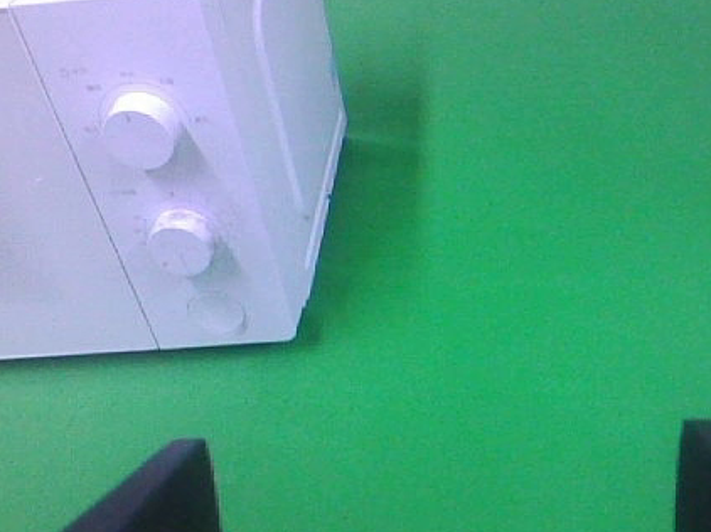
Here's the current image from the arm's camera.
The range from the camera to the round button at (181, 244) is 47.6 cm.
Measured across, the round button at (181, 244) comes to 3.5 cm.
